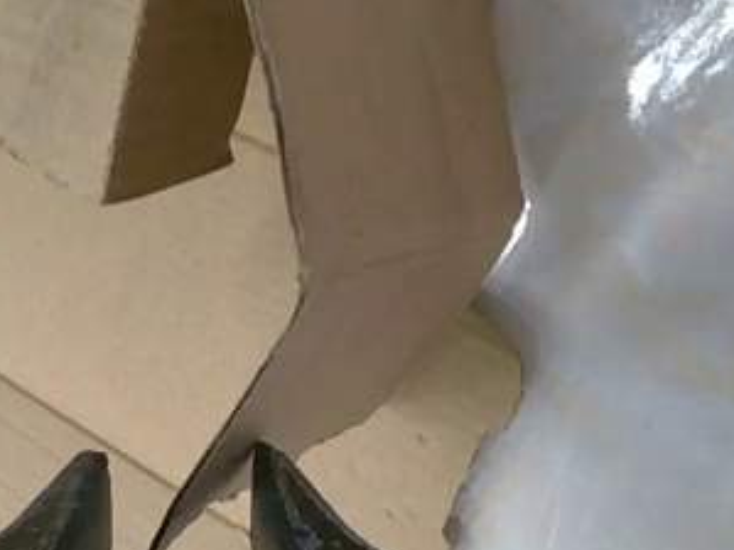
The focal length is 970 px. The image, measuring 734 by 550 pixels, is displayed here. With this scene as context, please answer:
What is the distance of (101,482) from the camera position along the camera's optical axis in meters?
0.126

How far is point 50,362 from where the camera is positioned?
0.814ft

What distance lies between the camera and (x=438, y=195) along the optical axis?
0.491ft

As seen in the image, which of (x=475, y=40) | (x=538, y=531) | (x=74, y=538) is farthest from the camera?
(x=538, y=531)

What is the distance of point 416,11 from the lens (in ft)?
0.495

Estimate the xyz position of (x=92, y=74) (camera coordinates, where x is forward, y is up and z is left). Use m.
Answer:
(0.120, 0.026, 0.035)

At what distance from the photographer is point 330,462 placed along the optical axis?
216mm

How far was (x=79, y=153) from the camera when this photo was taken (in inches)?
4.84

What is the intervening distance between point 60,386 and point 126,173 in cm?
13.9

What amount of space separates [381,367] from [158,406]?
0.085 metres

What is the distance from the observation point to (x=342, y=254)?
0.120m

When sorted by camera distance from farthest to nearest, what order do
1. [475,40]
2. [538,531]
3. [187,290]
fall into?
1. [187,290]
2. [538,531]
3. [475,40]

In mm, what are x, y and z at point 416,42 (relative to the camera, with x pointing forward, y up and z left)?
(149, 34, -7)

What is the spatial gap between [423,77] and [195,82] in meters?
0.036

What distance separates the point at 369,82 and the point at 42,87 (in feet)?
0.142

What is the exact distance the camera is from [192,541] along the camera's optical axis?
0.773ft

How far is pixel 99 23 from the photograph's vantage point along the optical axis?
118 millimetres

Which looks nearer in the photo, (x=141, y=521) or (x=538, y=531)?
(x=538, y=531)

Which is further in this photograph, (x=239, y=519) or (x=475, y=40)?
(x=239, y=519)

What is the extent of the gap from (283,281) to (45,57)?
99 millimetres

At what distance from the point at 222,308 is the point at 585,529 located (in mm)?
91

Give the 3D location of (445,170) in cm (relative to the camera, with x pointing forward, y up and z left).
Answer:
(15.4, 1.6, -1.2)

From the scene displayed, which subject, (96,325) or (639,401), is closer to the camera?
(639,401)
